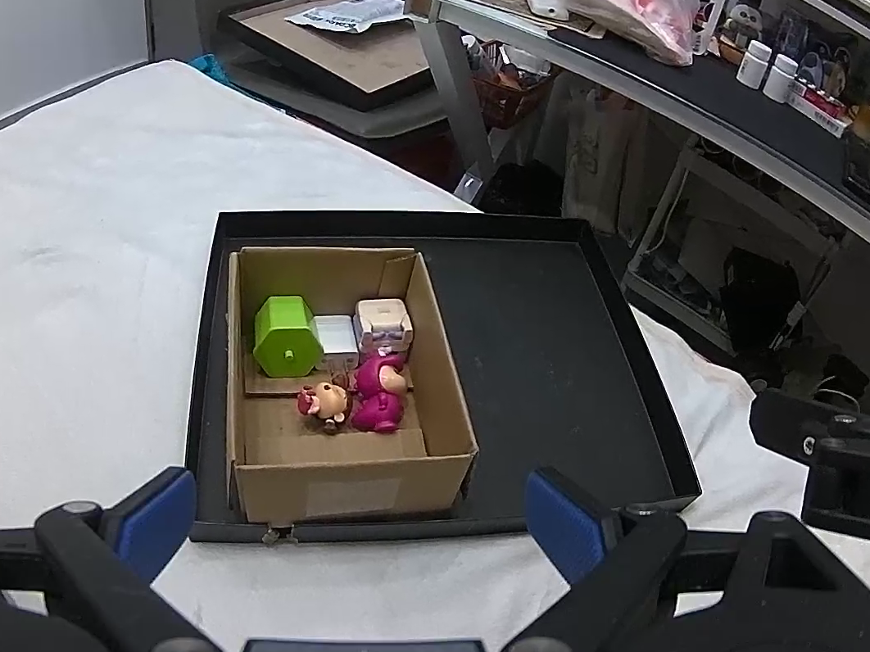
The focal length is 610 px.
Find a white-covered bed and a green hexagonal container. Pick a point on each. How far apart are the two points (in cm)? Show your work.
White-covered bed: pixel (58, 244), depth ≈ 62.8 cm
Green hexagonal container: pixel (285, 338), depth ≈ 49.1 cm
Offset in the image plane ≈ 30.1 cm
Depth offset = 62.8 - 49.1 = 13.7 cm
Total distance = √(offset in the image plane² + depth offset²) = √(30.1² + 13.7²) = 33.1 cm
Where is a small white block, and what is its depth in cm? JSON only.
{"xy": [334, 338], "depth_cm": 52.7}
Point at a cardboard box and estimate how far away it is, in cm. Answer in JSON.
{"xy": [353, 486], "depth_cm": 38.0}
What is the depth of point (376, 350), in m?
0.51
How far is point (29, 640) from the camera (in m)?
0.06
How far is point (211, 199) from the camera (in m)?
0.70
